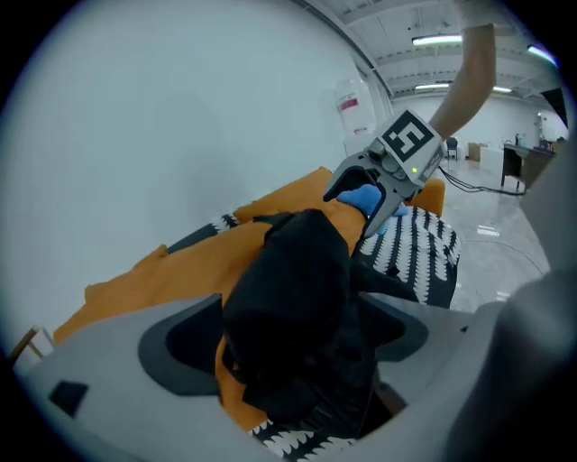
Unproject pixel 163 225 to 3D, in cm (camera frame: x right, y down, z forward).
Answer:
(-38.1, -1.3, 32.3)

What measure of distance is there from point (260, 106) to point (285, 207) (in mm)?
467

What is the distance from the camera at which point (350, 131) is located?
2.906 ft

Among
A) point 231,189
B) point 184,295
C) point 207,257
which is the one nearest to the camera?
point 184,295

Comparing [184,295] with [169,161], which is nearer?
[184,295]

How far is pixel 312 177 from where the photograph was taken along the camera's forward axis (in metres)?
0.570

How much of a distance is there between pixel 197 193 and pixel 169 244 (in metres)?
0.184

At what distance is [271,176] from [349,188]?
395mm

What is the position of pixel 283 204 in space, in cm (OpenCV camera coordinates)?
(-2.2, -8.1, 43.4)

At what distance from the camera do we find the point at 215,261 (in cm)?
20.6

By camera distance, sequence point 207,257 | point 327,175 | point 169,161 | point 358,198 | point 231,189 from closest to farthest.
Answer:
point 207,257
point 169,161
point 231,189
point 358,198
point 327,175

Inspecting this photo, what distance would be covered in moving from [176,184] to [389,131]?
50.9 cm

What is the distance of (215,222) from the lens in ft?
1.385

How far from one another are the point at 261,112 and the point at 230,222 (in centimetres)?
48.5

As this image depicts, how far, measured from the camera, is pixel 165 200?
0.317 metres

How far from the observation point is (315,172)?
0.610 metres

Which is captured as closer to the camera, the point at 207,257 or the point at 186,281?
the point at 186,281

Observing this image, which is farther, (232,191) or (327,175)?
(327,175)

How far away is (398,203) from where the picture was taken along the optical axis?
0.513 feet

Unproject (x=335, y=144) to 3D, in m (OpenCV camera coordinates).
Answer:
(0.330, -0.612, 0.867)

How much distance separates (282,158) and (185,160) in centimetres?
40.2

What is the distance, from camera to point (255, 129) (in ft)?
1.550

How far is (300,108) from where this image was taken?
0.602 meters
